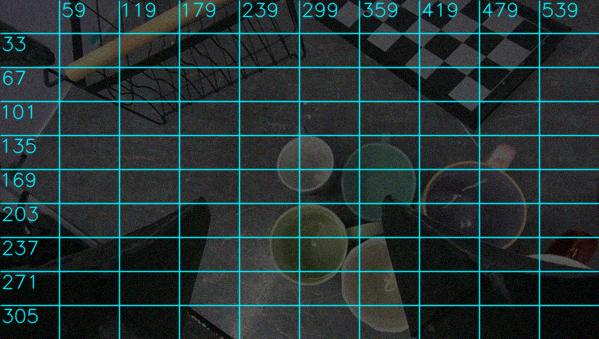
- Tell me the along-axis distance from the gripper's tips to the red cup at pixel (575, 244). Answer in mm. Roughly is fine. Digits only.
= 46
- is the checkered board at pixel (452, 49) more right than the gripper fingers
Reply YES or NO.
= YES.
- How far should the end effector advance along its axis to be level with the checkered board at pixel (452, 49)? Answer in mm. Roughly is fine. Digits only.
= 299
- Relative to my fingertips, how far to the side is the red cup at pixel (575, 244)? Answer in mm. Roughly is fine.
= 264 right
